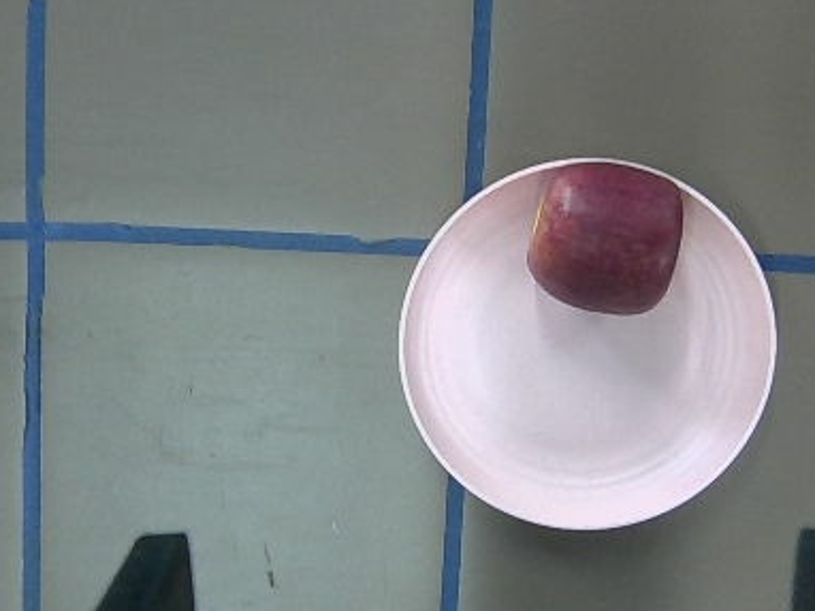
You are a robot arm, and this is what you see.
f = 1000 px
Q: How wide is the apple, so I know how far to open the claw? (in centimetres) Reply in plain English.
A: To grasp the apple, the gripper must open about 6.9 cm.
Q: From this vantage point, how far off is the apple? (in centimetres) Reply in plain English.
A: From where the picture was taken, the apple is about 46.5 cm away.
